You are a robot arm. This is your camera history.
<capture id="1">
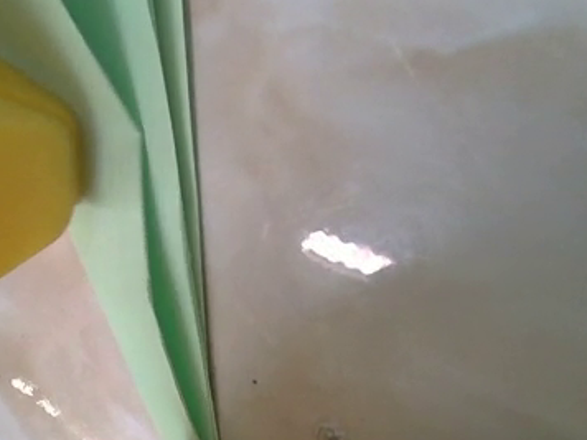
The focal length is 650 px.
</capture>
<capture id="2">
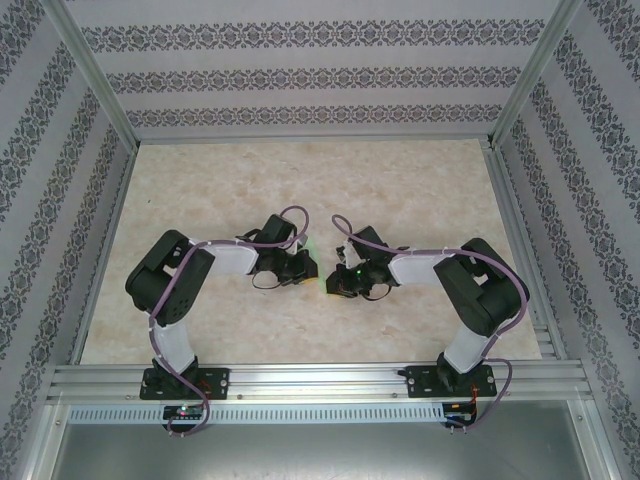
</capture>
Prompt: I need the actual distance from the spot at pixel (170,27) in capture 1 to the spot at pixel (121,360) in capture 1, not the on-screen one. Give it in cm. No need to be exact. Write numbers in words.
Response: five centimetres

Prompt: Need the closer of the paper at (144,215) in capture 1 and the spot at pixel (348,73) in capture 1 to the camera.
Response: the spot at pixel (348,73) in capture 1

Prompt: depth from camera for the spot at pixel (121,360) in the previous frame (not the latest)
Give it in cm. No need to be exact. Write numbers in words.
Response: ten centimetres

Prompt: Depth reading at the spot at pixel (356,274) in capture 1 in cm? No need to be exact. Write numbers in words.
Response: seven centimetres

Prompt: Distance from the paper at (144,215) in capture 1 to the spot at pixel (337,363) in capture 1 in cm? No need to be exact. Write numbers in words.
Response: three centimetres

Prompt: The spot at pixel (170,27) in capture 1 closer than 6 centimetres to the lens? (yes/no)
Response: no

